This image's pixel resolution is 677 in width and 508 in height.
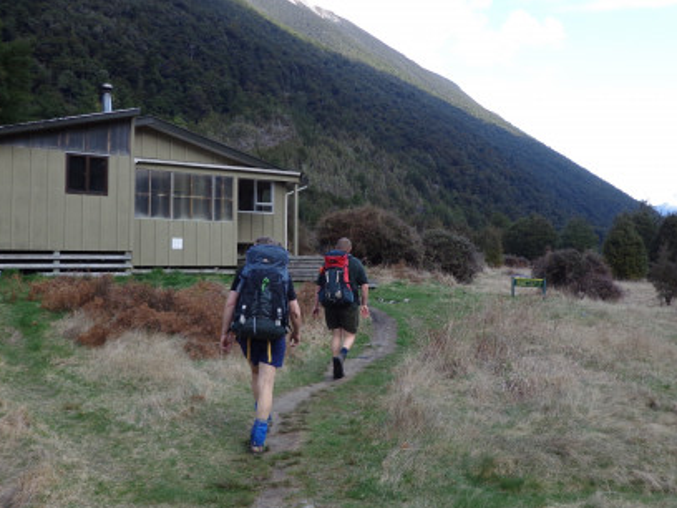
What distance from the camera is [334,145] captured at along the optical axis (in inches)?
2936

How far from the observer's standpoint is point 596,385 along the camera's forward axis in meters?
7.80

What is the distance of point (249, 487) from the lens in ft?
14.9

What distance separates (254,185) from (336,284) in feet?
42.1

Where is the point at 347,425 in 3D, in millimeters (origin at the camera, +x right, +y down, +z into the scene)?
(95, 1701, 6116)

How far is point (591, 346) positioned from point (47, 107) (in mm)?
38374

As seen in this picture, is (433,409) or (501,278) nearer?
(433,409)

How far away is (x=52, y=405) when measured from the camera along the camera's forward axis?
641 cm

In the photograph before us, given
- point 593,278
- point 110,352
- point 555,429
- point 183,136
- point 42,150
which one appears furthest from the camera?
point 593,278

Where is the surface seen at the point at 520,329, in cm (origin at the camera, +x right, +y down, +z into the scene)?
(326, 135, 1088)

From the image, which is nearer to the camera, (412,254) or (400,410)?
(400,410)

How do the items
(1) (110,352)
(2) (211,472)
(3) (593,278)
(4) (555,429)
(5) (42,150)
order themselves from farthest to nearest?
(3) (593,278)
(5) (42,150)
(1) (110,352)
(4) (555,429)
(2) (211,472)

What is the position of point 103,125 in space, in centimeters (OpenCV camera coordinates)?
(-625, -344, 1620)

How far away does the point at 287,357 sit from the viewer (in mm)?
9162

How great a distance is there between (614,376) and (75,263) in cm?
1321

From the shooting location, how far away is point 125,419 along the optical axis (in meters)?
6.01

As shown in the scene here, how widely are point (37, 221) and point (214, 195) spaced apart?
504 centimetres

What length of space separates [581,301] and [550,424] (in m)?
13.6

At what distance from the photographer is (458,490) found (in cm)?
441

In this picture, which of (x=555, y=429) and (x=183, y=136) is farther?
(x=183, y=136)

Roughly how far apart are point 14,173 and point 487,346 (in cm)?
1209

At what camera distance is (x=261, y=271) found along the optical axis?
529 centimetres

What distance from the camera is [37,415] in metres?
5.92
